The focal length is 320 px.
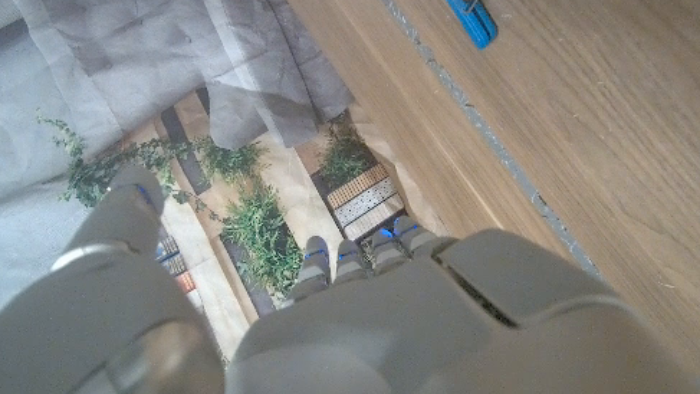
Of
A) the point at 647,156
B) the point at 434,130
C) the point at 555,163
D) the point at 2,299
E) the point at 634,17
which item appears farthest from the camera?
the point at 2,299

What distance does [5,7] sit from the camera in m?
0.595

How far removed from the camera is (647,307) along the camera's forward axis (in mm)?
284

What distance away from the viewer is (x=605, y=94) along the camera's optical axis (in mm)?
213

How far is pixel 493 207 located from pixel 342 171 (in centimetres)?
26.0

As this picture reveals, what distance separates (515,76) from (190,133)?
1.730 ft

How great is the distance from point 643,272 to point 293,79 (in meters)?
0.560

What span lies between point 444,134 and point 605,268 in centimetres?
20.1

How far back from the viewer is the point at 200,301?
52.4 cm

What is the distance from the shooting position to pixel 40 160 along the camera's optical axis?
577 millimetres

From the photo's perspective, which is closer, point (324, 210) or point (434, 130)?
point (434, 130)

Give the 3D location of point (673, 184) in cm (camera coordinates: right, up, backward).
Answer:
(19.8, 0.7, -21.0)

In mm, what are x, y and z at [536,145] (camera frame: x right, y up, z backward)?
(159, 40, -287)

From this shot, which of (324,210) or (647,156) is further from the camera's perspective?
(324,210)

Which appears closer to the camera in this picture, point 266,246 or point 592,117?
point 592,117

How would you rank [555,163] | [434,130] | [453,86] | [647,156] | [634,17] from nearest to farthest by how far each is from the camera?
[634,17]
[647,156]
[555,163]
[453,86]
[434,130]

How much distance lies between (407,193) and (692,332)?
378 mm

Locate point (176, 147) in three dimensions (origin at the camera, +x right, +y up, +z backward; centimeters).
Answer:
(-31.4, 8.2, -56.2)

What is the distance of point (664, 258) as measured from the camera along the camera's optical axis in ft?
0.800

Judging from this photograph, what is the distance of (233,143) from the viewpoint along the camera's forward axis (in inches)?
22.22

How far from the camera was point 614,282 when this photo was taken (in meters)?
0.301

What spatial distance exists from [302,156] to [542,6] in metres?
0.415

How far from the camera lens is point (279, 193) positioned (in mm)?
558
